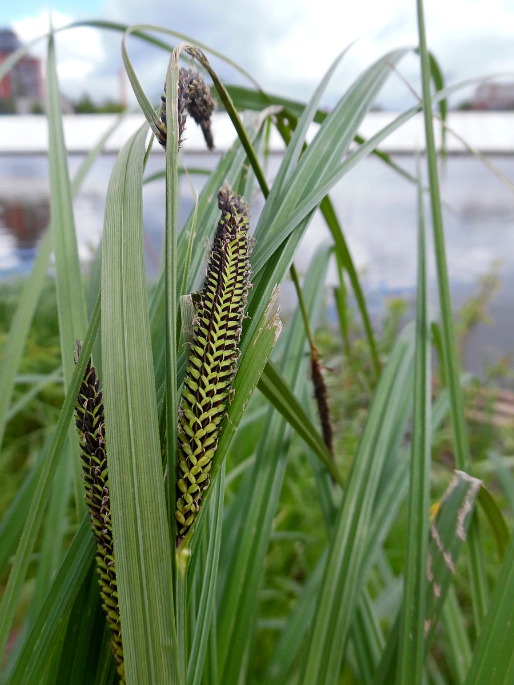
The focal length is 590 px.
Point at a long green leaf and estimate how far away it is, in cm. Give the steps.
Pixel: (261, 506)
Edge pixels: (220, 680), (319, 252)
Size in pixels = √((319 − 220)² + (680 − 252)²) = 439 px
Real size ≈ 10.0 cm
Depth = focal length × real size ÷ size in pixels = 590 × 10.0 ÷ 439 = 13.4 cm
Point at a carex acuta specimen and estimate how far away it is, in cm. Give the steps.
Pixel: (213, 355)
Edge pixels: (177, 542), (235, 194)
Size in pixels = √((235 − 177)² + (542 − 194)²) = 353 px
Real size ≈ 4.6 cm
Depth = focal length × real size ÷ size in pixels = 590 × 4.6 ÷ 353 = 7.7 cm
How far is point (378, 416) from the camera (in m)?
0.152
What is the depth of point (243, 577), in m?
0.128
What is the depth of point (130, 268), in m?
0.077
